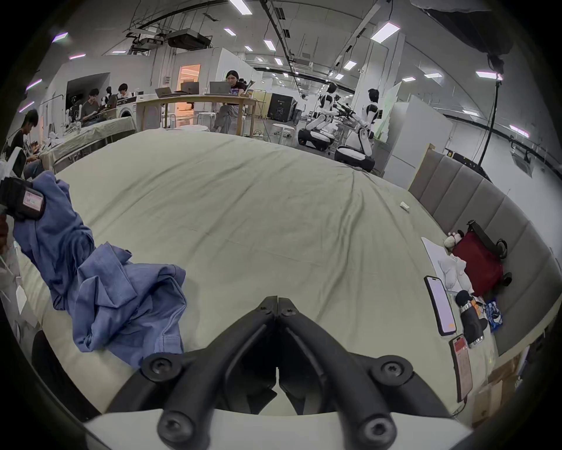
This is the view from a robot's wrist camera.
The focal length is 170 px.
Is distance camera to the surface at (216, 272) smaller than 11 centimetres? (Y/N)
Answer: N
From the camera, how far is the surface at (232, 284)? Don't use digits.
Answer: twenty-one centimetres
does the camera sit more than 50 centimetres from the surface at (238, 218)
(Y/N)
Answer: N
